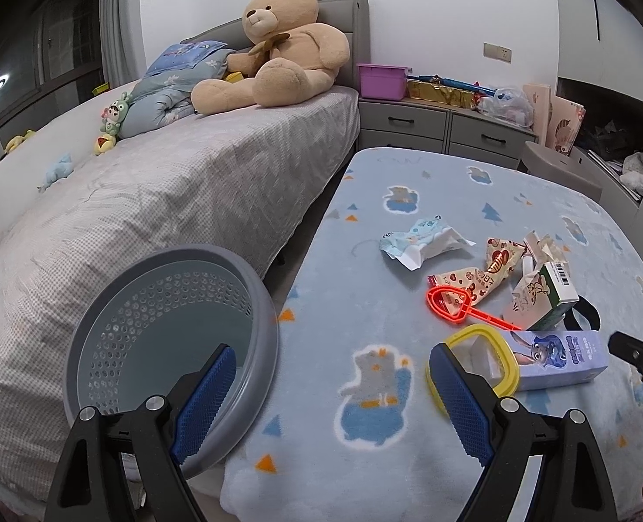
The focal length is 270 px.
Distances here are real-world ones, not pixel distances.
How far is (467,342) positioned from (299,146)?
757 millimetres

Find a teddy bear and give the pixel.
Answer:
(279, 55)

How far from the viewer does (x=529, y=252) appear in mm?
232

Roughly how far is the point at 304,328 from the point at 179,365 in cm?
26.2

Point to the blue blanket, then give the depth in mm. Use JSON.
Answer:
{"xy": [375, 268], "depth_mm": 286}

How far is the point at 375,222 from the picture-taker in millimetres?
349

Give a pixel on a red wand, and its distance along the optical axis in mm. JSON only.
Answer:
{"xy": [458, 307], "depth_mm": 233}

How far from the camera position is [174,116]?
43.28 inches

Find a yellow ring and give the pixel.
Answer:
(484, 360)

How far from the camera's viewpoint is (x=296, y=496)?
0.128m

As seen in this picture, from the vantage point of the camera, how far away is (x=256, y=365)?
0.596 feet

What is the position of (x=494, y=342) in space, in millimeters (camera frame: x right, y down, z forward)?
(131, 59, 166)

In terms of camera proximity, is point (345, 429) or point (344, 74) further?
point (344, 74)

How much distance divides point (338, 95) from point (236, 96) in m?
0.453

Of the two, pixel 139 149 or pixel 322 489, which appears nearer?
pixel 322 489

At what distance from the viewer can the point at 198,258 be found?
0.295 meters

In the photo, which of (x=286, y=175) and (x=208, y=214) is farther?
(x=286, y=175)

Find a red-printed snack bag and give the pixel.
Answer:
(484,272)

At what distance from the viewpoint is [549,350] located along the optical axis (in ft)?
0.503

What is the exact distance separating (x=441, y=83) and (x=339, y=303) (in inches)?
59.13

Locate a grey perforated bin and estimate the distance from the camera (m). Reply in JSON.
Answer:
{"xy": [170, 333], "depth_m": 0.347}

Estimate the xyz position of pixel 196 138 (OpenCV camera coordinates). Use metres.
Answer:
(-0.323, -0.323, 0.592)

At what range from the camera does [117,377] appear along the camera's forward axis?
0.257 metres
